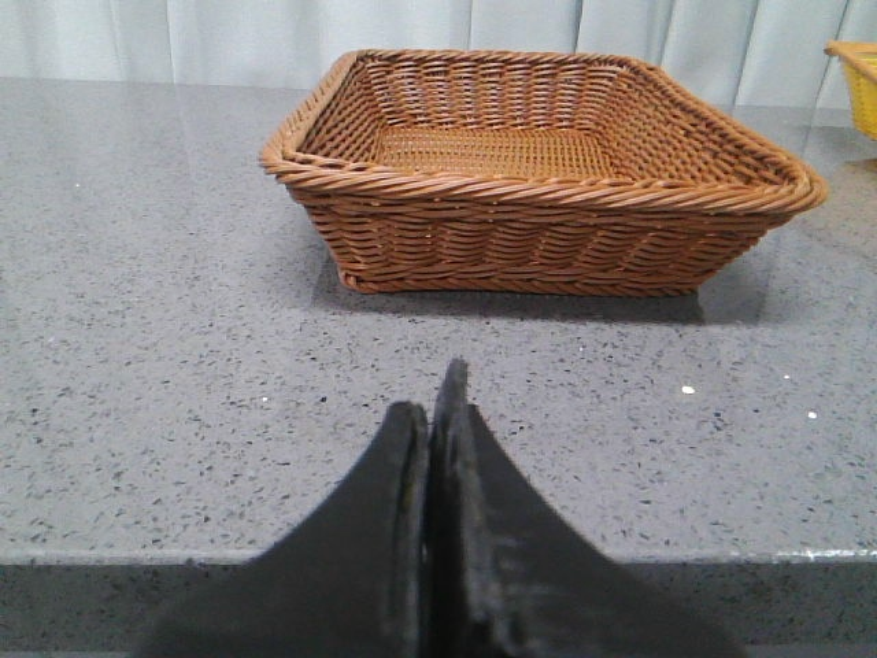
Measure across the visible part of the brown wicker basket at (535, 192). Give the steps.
Real size ≈ 23.6 cm
Edge pixels: (264, 169), (821, 177)
Size in pixels = √((821 - 264)² + (177 - 169)²) = 557 px
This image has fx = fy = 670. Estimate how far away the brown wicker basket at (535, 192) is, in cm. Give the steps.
Depth = focal length × real size / size in pixels = 670 × 23.6 / 557 = 28.4 cm
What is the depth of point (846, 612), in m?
0.200
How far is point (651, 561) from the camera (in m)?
0.191
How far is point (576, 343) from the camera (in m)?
0.292
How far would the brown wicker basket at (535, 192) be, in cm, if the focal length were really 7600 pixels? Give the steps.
Depth = focal length × real size / size in pixels = 7600 × 23.6 / 557 = 322.0 cm
